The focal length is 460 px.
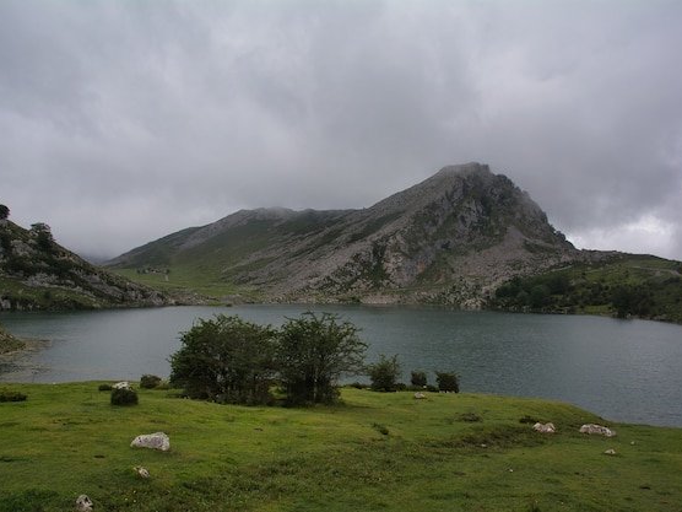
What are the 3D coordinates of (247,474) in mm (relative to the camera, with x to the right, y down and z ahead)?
(-4704, 11045, 23213)

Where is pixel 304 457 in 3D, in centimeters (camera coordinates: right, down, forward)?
(-210, 1184, 2687)

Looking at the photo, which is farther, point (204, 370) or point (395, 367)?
point (395, 367)

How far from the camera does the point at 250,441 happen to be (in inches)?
1142

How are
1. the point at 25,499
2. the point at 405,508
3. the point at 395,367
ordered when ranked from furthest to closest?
the point at 395,367 → the point at 405,508 → the point at 25,499

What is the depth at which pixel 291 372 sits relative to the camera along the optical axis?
1894 inches

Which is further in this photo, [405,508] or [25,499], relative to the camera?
[405,508]

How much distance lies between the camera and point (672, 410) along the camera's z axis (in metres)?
67.5

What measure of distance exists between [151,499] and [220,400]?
2710 cm

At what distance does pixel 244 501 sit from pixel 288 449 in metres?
8.05

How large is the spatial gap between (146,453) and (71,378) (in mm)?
63736

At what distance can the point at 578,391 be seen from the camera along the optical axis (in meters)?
77.7

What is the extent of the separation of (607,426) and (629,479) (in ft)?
76.2

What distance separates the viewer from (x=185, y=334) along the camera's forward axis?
170 ft

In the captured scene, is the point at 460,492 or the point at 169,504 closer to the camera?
the point at 169,504

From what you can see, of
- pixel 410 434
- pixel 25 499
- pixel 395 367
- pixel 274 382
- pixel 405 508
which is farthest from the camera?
pixel 395 367

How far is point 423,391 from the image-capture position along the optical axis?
63.6 m

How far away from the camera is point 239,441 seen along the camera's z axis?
28.7m

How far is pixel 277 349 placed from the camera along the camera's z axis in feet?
161

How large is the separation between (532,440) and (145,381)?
43121mm

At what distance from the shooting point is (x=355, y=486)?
77.4 ft

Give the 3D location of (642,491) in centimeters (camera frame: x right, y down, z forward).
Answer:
(1704, 1339, 2531)

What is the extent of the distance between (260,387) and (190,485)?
2764cm
